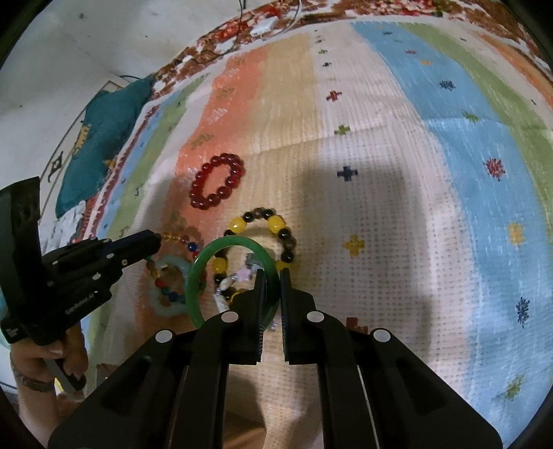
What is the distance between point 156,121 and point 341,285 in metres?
0.590

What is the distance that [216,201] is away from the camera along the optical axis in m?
0.211

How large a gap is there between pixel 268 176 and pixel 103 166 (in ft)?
1.944

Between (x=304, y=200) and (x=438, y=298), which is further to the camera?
(x=304, y=200)

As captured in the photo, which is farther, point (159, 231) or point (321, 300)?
point (159, 231)

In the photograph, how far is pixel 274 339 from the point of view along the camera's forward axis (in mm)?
131

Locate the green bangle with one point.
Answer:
[196,276]

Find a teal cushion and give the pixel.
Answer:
(100, 137)

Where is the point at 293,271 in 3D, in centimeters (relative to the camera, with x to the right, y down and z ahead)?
(1.3, 3.2, 14.9)

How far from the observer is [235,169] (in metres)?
0.215

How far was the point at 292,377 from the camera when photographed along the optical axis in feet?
0.374

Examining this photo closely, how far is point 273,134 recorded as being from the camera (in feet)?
0.718

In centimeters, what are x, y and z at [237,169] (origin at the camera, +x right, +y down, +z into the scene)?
(-3.9, -5.9, 21.4)

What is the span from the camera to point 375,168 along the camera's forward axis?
0.150m

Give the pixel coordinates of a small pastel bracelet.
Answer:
(227,282)

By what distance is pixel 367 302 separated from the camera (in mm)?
118

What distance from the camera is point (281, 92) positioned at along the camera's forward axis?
25.6 cm

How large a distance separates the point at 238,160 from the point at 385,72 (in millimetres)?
222

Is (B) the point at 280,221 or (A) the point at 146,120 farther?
(A) the point at 146,120

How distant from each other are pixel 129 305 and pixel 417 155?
34.5 cm
